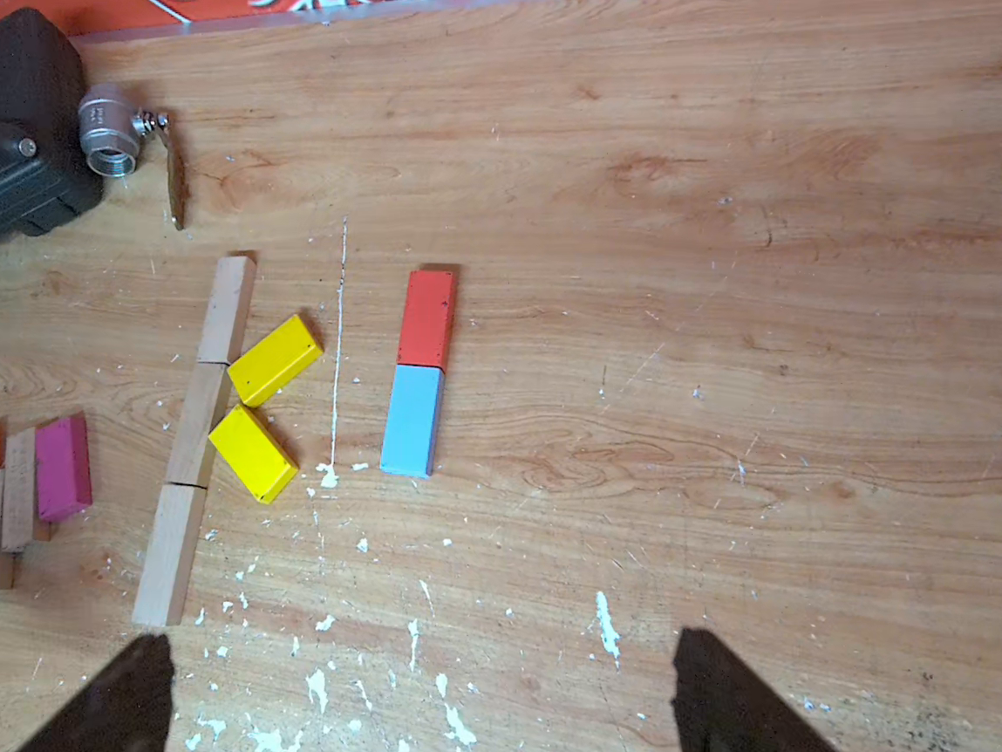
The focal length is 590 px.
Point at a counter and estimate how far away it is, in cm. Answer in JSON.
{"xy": [782, 364], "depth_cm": 32.9}
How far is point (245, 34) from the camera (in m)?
0.54
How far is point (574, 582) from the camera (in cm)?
31.5
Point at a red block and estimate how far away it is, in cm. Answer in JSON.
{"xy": [426, 317], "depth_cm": 37.7}
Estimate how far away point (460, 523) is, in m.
0.34
